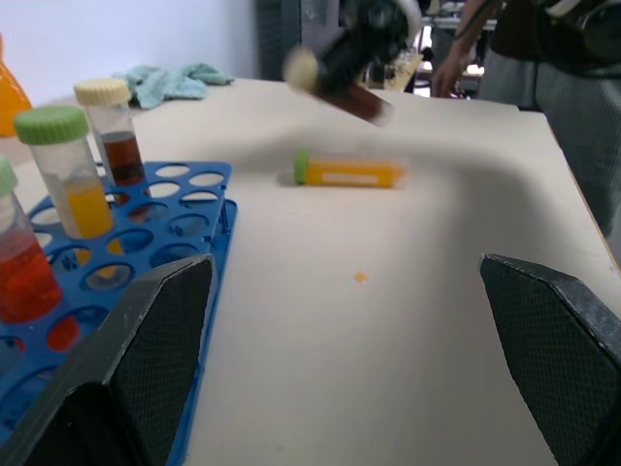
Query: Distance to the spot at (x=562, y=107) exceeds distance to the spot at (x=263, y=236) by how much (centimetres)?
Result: 49.8 cm.
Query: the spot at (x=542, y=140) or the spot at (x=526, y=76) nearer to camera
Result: The spot at (x=542, y=140).
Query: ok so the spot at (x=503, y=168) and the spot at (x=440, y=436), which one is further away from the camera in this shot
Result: The spot at (x=503, y=168).
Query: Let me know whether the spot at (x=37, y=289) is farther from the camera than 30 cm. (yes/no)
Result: No.
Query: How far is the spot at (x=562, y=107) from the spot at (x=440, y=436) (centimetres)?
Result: 88.4 cm.
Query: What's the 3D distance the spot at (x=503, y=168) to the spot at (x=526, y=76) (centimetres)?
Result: 59.0 cm.
